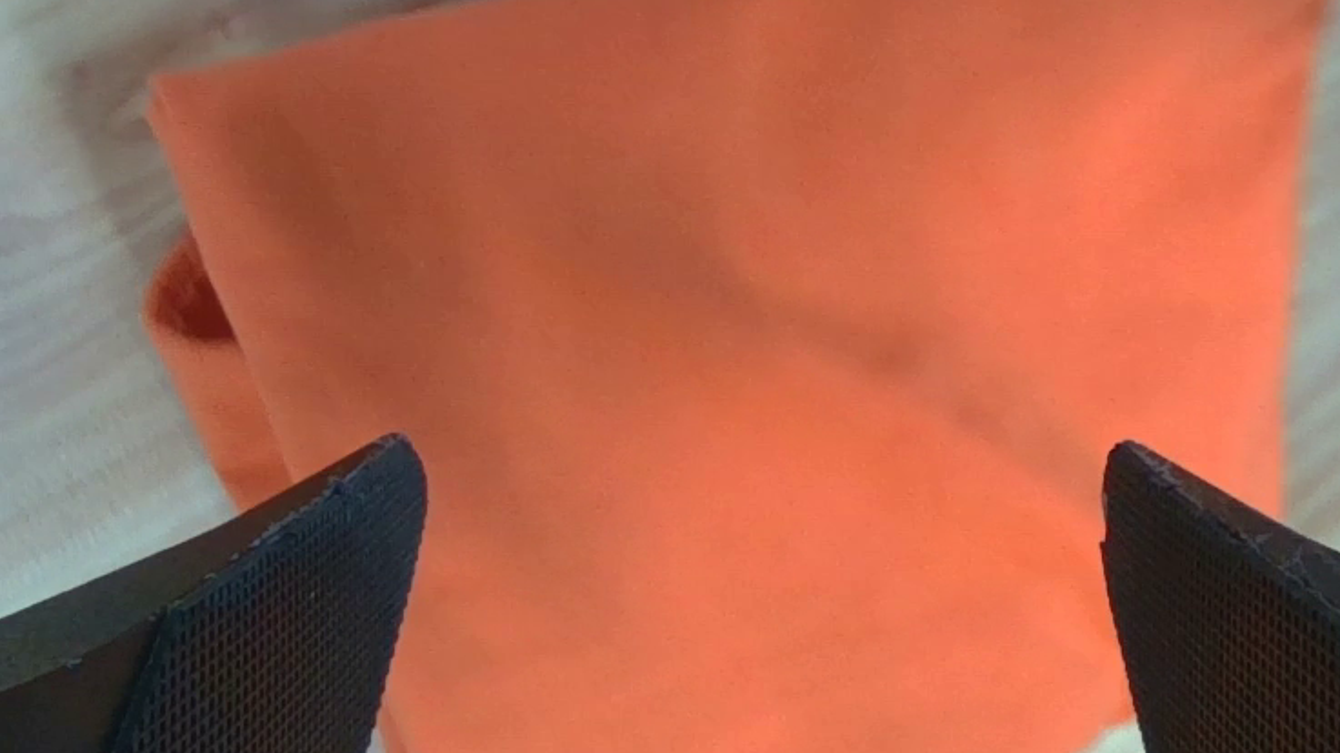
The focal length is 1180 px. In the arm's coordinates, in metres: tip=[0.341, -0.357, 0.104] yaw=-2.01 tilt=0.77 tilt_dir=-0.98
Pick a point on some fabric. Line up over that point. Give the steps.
Fabric: at (770, 233)
Spot straight below the gripper: (611, 357)
Gap right in the image ≈ 0.028 m
Gap up in the image ≈ 0.020 m
Image right, in the arm's axes = (cos(yaw), sin(yaw)) = (cos(-2.01), sin(-2.01)) = (-0.425, -0.905)
Image up, in the arm's axes = (-sin(yaw), cos(yaw)) = (0.905, -0.425)
Move = gap right * image right + gap up * image up = 0.028 * (-0.425, -0.905) + 0.020 * (0.905, -0.425) = (0.006, -0.034) m
New position = tip + move = (0.341, -0.357) + (0.006, -0.034) = (0.347, -0.391) m
Distance to move = sqrt(0.006^2 + (-0.034)^2) = 0.035 m
Lined up before moving (within 0.02 m)? 0.035 >= 0.02, so no
